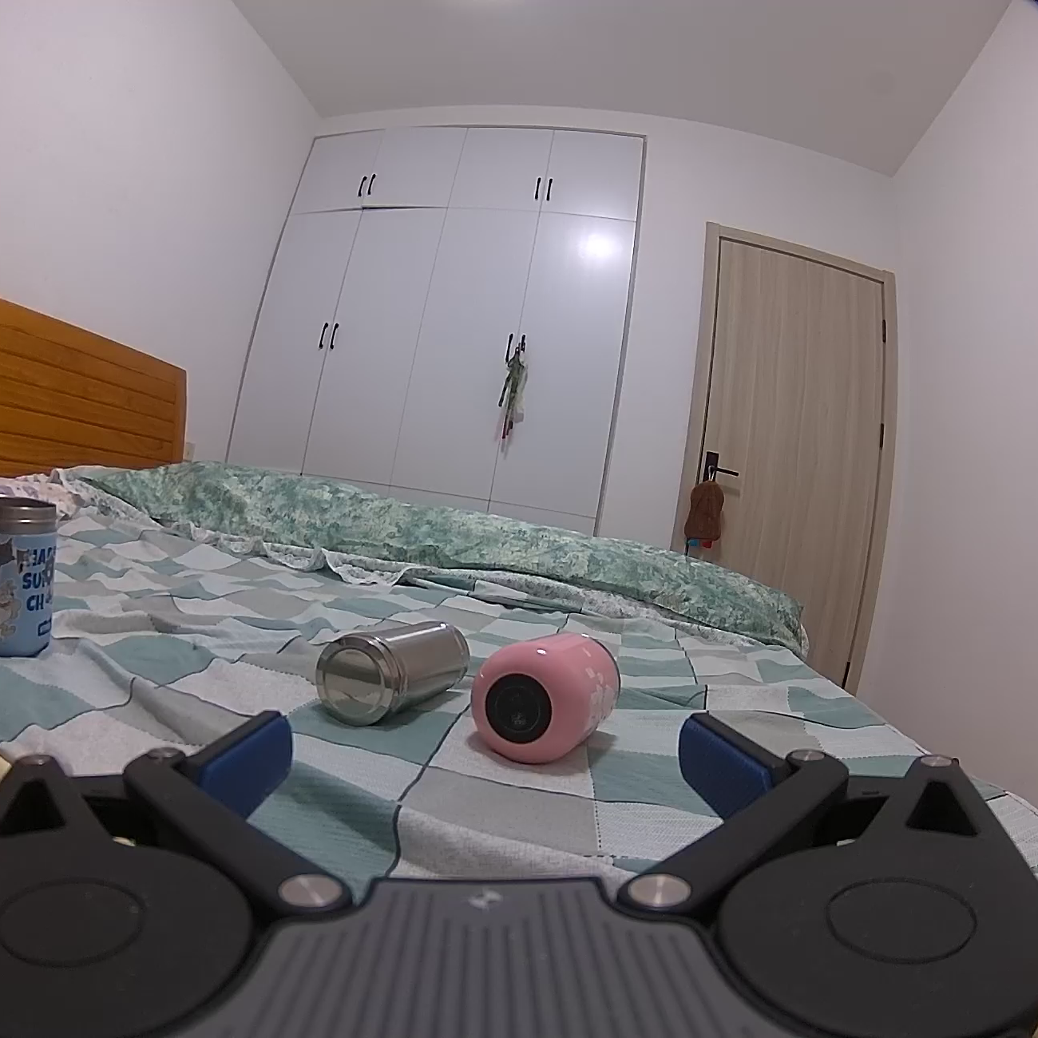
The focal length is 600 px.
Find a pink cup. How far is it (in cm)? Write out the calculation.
Location: (541, 693)
Edges: (533, 640), (560, 757)
Apparent size = √((560 − 533)² + (757 − 640)²) = 120 px
Real size ≈ 7.8 cm
Distance = focal length × real size / apparent size = 600 × 7.8 / 120 = 39.0 cm
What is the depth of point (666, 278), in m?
2.223
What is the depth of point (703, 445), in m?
2.232
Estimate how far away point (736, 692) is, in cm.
56.3
